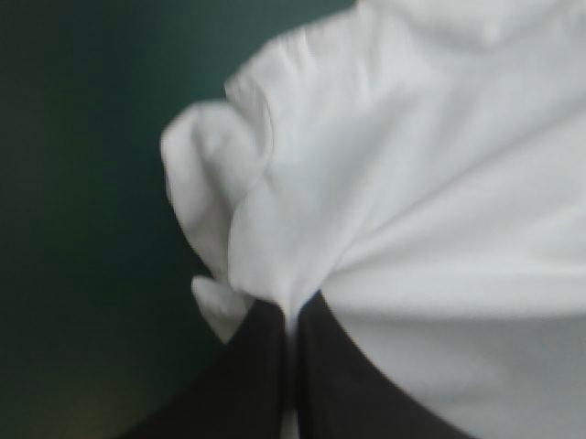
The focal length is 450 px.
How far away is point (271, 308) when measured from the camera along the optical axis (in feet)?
0.33

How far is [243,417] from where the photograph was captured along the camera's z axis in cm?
6.2

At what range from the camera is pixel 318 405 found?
2.63 inches

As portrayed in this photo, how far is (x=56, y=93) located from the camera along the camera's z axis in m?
0.34

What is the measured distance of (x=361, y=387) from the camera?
2.82 inches

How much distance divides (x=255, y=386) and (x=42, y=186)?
31.6 centimetres

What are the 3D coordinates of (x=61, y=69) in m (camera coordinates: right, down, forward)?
(-0.171, -0.096, 0.344)

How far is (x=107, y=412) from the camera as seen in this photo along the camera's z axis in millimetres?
296

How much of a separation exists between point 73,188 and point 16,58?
11.3cm

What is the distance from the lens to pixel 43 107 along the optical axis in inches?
13.34

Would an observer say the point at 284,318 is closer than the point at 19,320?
Yes

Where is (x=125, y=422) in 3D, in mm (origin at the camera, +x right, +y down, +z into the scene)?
(-105, 146, 295)

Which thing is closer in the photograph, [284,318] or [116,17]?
[284,318]

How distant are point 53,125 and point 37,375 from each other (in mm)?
176

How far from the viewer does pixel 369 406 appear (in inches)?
2.59

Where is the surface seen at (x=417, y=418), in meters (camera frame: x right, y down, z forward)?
(0.017, 0.030, 0.062)

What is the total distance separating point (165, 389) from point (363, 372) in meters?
0.26

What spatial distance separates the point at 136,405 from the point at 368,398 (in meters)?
0.28

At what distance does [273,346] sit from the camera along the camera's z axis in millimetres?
86
